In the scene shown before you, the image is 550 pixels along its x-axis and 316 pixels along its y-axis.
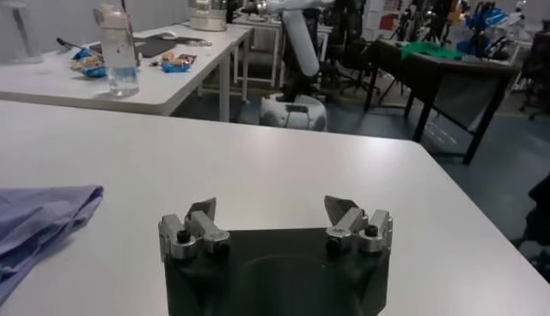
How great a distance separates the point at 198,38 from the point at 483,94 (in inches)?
80.81

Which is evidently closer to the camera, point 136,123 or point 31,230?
point 31,230

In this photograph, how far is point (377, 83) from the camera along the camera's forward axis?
162.24 inches

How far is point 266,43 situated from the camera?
5.06m

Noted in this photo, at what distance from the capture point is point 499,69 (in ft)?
6.28

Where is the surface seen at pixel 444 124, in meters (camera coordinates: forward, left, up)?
(3.026, -1.781, 0.388)

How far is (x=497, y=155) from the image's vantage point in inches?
99.95

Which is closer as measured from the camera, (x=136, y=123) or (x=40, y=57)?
(x=136, y=123)

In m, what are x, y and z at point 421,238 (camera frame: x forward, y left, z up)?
(0.362, -0.183, -0.098)

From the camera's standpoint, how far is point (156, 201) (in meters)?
0.38

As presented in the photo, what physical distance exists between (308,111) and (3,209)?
2082mm

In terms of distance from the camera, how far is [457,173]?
2189mm

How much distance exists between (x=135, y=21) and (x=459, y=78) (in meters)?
3.07

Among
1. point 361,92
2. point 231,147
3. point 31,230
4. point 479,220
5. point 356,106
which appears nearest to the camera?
point 31,230

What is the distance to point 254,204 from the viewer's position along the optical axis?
390mm

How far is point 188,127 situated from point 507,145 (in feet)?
10.68

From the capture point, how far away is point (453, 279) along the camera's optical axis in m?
0.31

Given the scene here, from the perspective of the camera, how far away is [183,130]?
57.2cm

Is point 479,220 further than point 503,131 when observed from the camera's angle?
No

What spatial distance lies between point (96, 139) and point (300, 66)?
6.238 ft

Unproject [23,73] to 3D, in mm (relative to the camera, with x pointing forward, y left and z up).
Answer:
(807, 726, 251)

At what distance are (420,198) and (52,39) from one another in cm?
250.1

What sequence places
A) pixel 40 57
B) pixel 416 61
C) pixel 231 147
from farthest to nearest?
pixel 416 61 > pixel 40 57 > pixel 231 147
